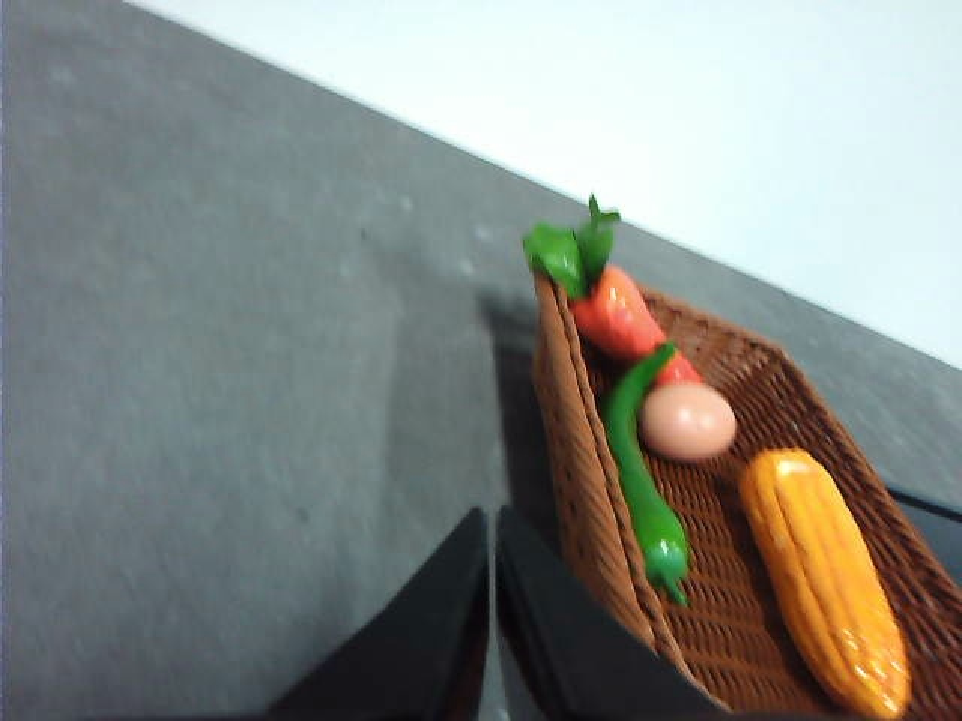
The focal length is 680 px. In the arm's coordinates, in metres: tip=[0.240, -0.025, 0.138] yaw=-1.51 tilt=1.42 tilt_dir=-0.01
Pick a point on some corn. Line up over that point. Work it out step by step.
Corn: at (828, 579)
Going straight down, the gripper lands: below the picture
Error right in the picture ≈ 0.191 m
Error up in the picture ≈ 0.119 m
Picture right, in the arm's axes = (cos(yaw), sin(yaw)) = (cos(-1.51), sin(-1.51)) = (0.061, -0.998)
Picture up, in the arm's axes = (-sin(yaw), cos(yaw)) = (0.998, 0.061)
Move = error right × picture right + error up × picture up = 0.191 × (0.061, -0.998) + 0.119 × (0.998, 0.061) = (0.130, -0.183) m
Target = tip + move = (0.240, -0.025) + (0.130, -0.183) = (0.370, -0.208) m
Length of the move = √(0.130² + (-0.183)²) = 0.224 m
Already lined up (within 0.02 m)? 0.224 ≥ 0.02, so no
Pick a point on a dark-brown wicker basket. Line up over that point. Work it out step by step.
Dark-brown wicker basket: at (722, 631)
Going straight down, the gripper lands: below the picture
Error right in the picture ≈ 0.159 m
Error up in the picture ≈ 0.109 m
Picture right, in the arm's axes = (cos(yaw), sin(yaw)) = (cos(-1.51), sin(-1.51)) = (0.061, -0.998)
Picture up, in the arm's axes = (-sin(yaw), cos(yaw)) = (0.998, 0.061)
Move = error right × picture right + error up × picture up = 0.159 × (0.061, -0.998) + 0.109 × (0.998, 0.061) = (0.118, -0.152) m
Target = tip + move = (0.240, -0.025) + (0.118, -0.152) = (0.358, -0.177) m
Length of the move = √(0.118² + (-0.152)²) = 0.192 m
Already lined up (within 0.02 m)? 0.192 ≥ 0.02, so no
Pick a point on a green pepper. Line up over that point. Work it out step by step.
Green pepper: at (644, 481)
Going straight down, the gripper lands: below the picture
Error right in the picture ≈ 0.105 m
Error up in the picture ≈ 0.142 m
Picture right, in the arm's axes = (cos(yaw), sin(yaw)) = (cos(-1.51), sin(-1.51)) = (0.061, -0.998)
Picture up, in the arm's axes = (-sin(yaw), cos(yaw)) = (0.998, 0.061)
Move = error right × picture right + error up × picture up = 0.105 × (0.061, -0.998) + 0.142 × (0.998, 0.061) = (0.148, -0.096) m
Target = tip + move = (0.240, -0.025) + (0.148, -0.096) = (0.388, -0.121) m
Length of the move = √(0.148² + (-0.096)²) = 0.176 m
Already lined up (within 0.02 m)? 0.176 ≥ 0.02, so no
